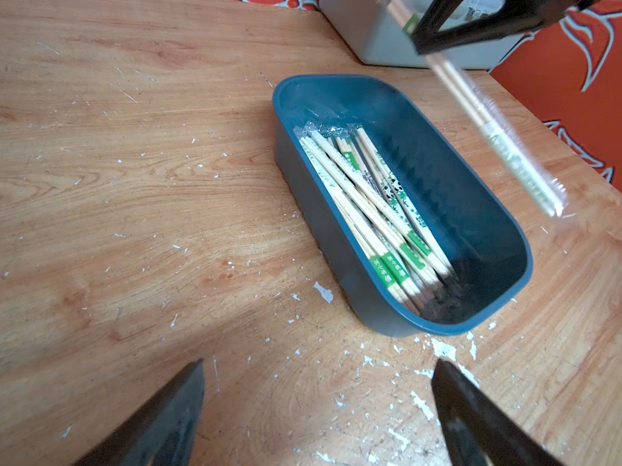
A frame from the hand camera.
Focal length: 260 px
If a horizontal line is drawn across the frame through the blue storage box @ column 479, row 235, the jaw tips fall below it.
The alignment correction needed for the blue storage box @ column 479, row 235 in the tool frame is 16.1 cm right and 3.4 cm down.
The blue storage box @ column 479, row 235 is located 23.0 cm from the end effector's fingertips.
